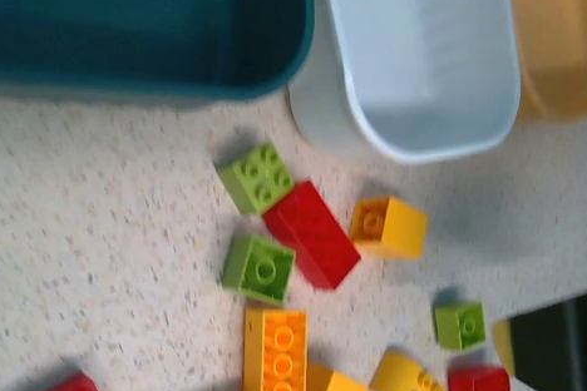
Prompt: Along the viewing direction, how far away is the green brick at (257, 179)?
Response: The camera sees the green brick at (257, 179) at a depth of 0.277 m.

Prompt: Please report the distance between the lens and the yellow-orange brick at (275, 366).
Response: Measured from the camera, the yellow-orange brick at (275, 366) is 0.277 m away.

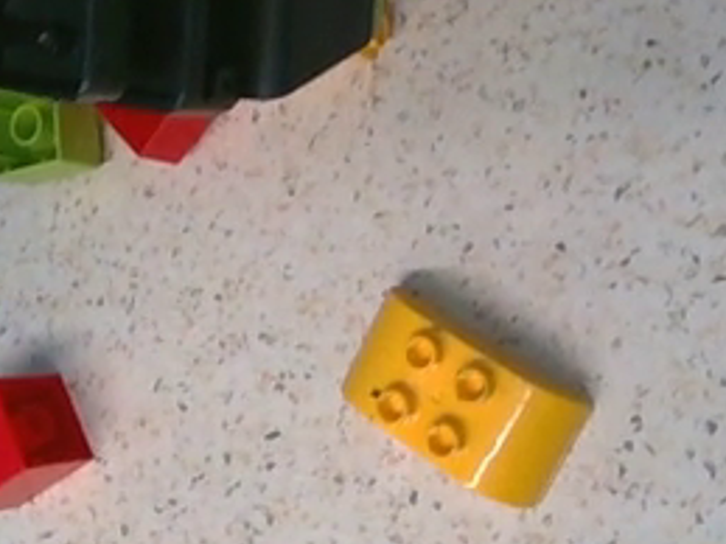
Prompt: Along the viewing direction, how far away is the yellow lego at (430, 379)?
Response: The camera sees the yellow lego at (430, 379) at a depth of 0.282 m.

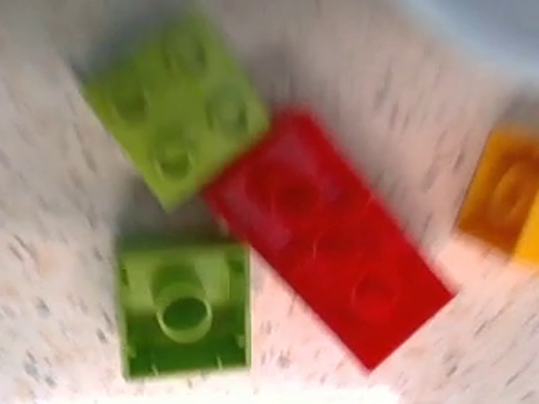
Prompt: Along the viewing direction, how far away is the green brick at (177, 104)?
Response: The camera sees the green brick at (177, 104) at a depth of 0.157 m.

